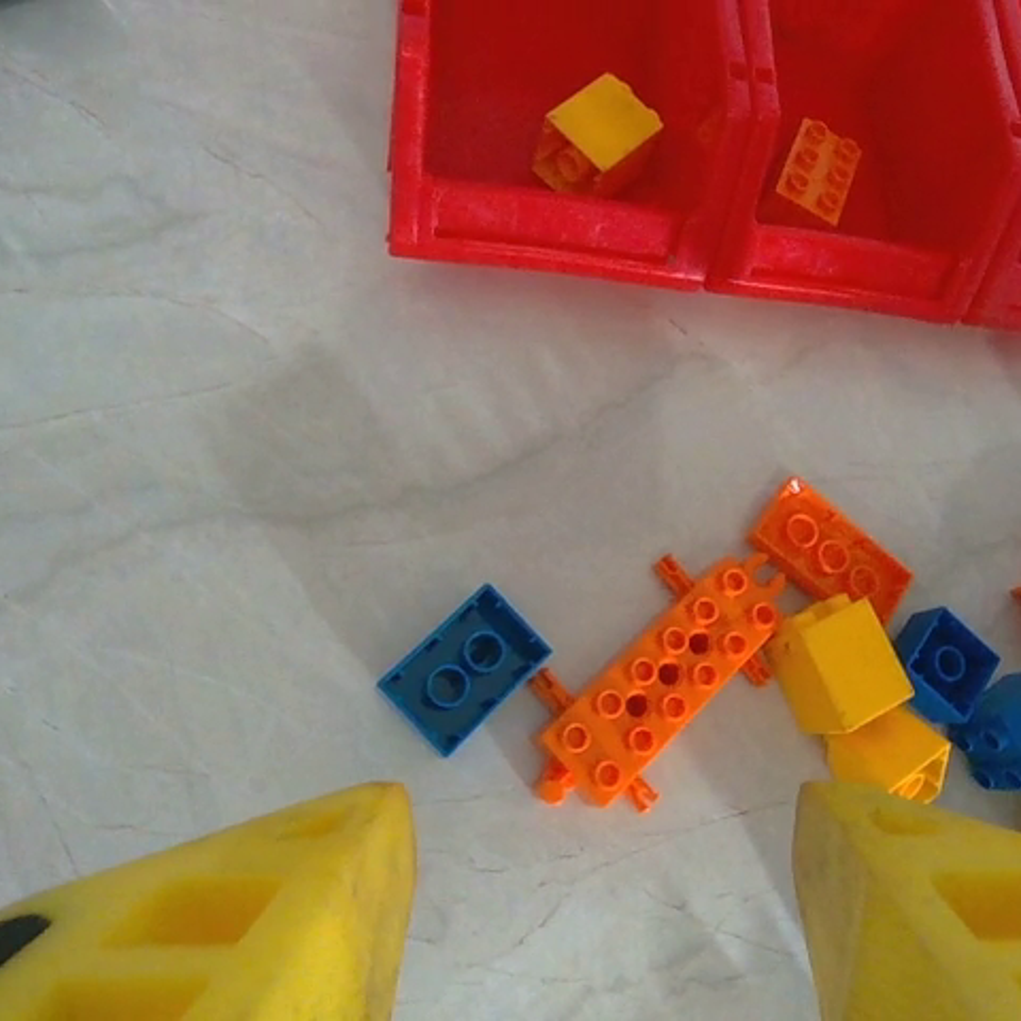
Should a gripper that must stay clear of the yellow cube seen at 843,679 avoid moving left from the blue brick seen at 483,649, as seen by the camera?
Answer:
no
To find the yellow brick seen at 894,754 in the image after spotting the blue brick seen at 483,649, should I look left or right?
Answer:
right
